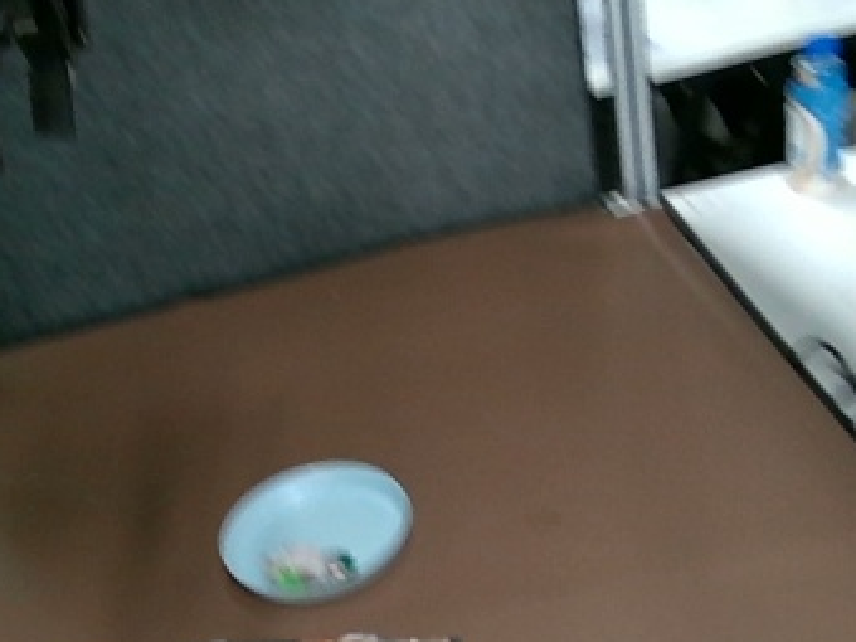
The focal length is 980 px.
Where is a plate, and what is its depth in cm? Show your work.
Position in the image: (323, 527)
Edges: (232, 574), (403, 488)
Size in the image = sqrt((403 - 232)**2 + (574 - 488)**2) = 191 px
Actual size ~ 18.3 cm
Depth = focal length * actual size / size in the image = 980 * 18.3 / 191 = 93.9 cm
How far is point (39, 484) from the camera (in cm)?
116.5
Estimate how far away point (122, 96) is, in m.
1.399
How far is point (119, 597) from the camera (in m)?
0.948
